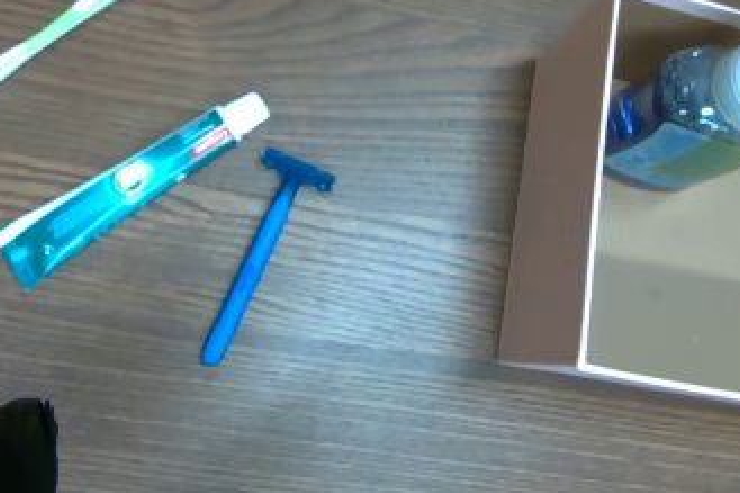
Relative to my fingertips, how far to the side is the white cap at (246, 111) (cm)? left 8.8
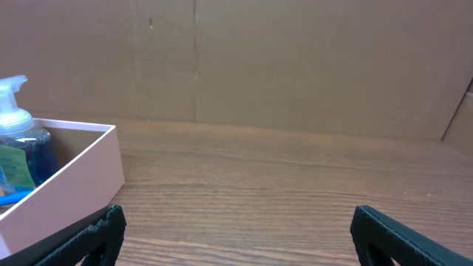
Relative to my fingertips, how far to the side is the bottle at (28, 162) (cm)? left 26.8
